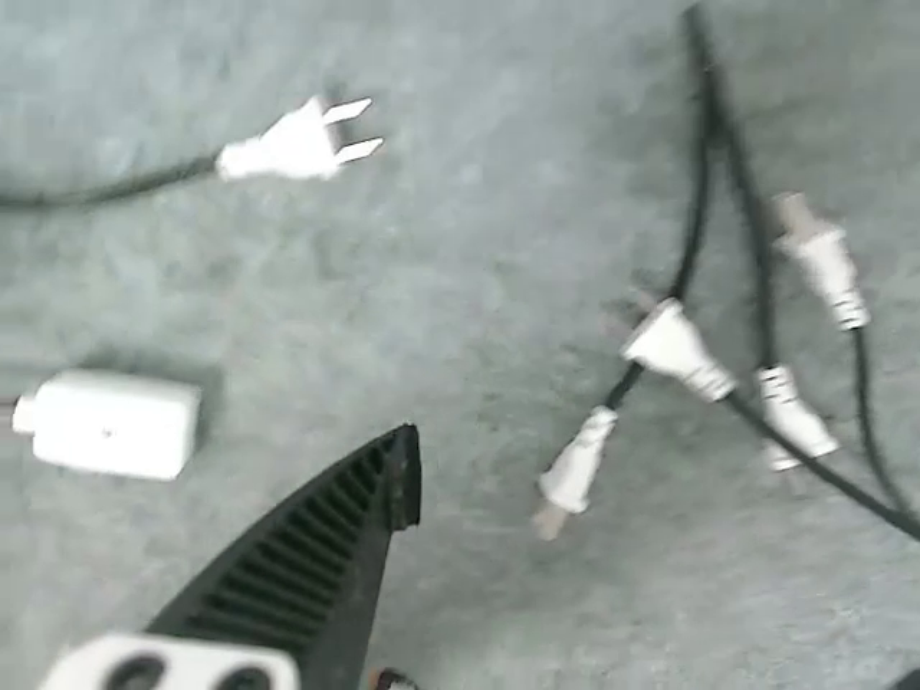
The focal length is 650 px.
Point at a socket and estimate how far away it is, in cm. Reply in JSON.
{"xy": [108, 424], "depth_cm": 24.6}
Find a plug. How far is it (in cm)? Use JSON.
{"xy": [293, 143], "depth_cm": 22.9}
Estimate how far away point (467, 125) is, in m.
0.23
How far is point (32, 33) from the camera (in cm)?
21.8
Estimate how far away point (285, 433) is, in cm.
25.7
